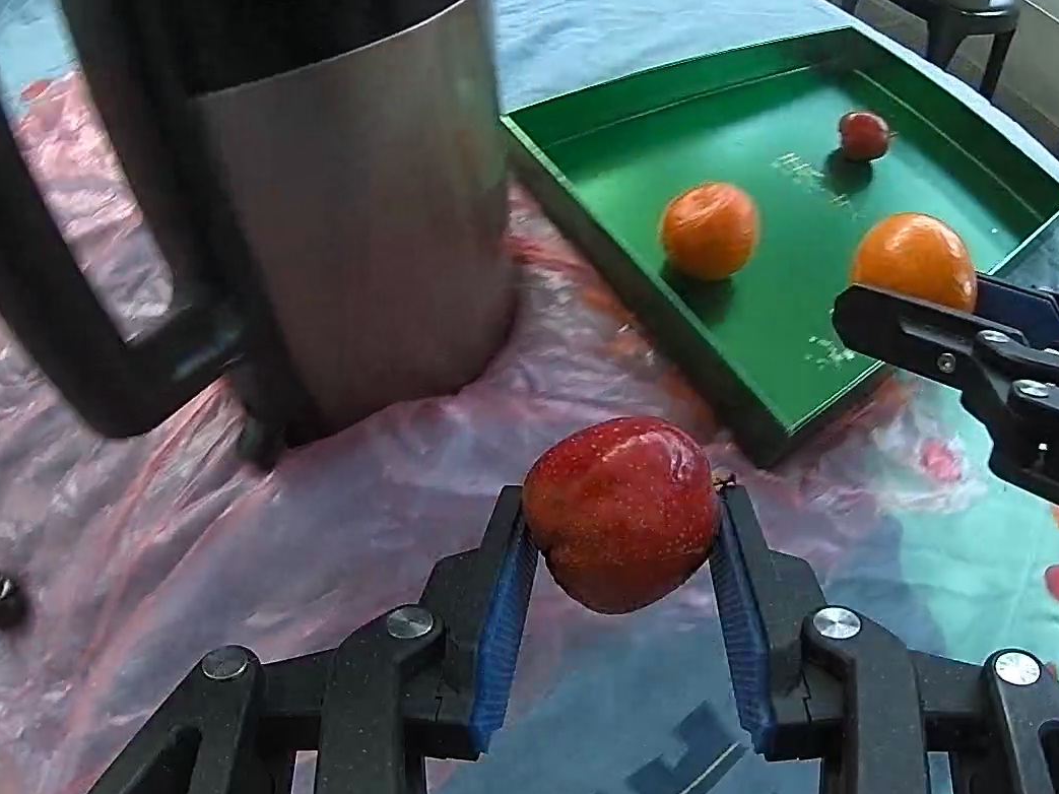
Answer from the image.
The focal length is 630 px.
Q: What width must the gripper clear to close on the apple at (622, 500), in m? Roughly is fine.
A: 0.03 m, roughly.
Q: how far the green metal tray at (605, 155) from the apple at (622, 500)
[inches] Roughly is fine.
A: Looks like 11 in.
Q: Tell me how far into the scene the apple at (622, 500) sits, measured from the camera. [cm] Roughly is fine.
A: Depth: 10 cm.
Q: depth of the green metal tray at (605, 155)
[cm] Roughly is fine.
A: Maybe 34 cm.
